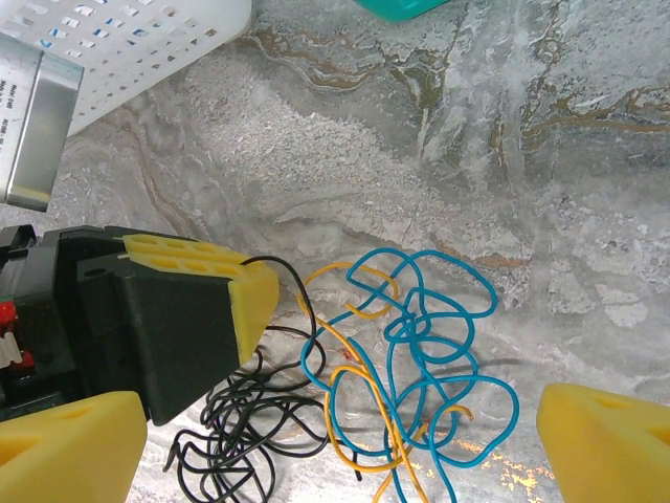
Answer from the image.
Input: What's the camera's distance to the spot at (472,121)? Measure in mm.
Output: 171mm
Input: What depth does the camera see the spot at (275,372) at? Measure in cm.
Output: 19.9cm
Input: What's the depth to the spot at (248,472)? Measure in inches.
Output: 7.7in
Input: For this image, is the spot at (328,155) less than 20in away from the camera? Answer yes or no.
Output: yes
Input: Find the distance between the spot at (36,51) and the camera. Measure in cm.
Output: 10.7cm
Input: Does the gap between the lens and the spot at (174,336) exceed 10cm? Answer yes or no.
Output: yes
